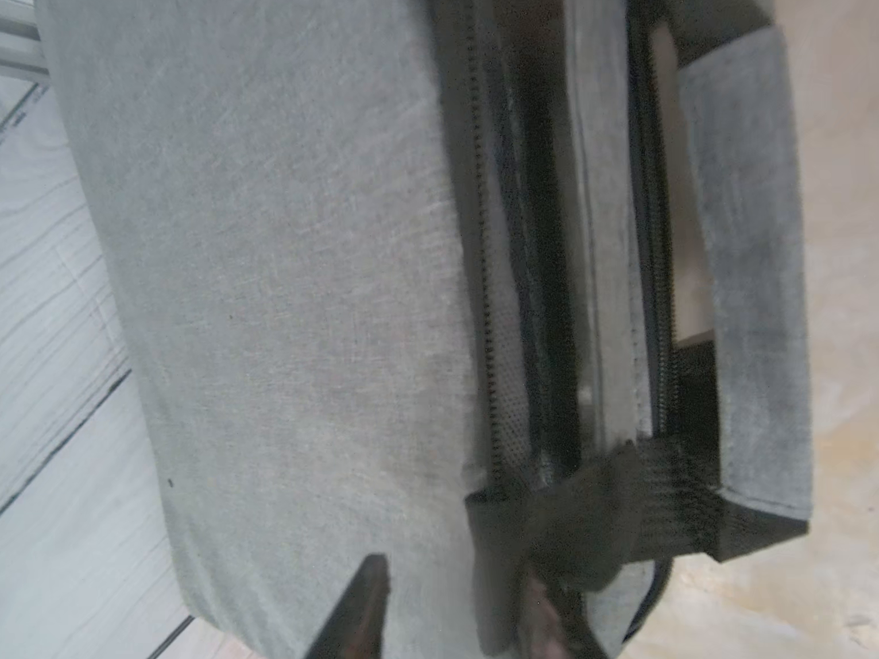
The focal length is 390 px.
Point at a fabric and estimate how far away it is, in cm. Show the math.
Position in the image: (735, 90)
Opposite edges: (730, 43), (778, 515)
Size in pixels = sqrt((778 - 730)**2 + (515 - 43)**2) = 474 px
True size ~ 10.6 cm
Distance from the camera = focal length * true size / size in pixels = 390 * 10.6 / 474 = 8.7 cm
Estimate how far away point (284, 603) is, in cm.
17.6
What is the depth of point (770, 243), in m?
0.086
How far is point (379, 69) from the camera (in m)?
0.081
